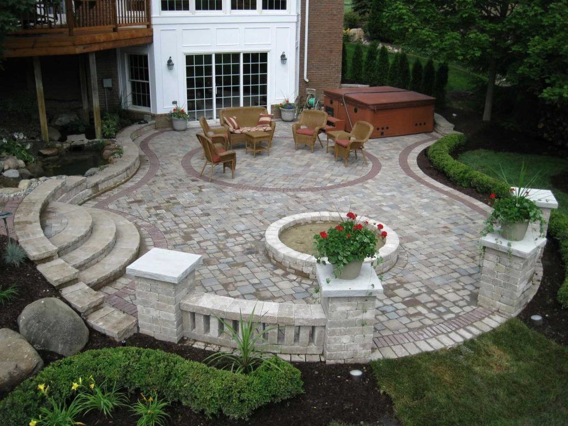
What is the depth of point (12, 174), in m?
10.15
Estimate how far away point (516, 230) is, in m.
6.69
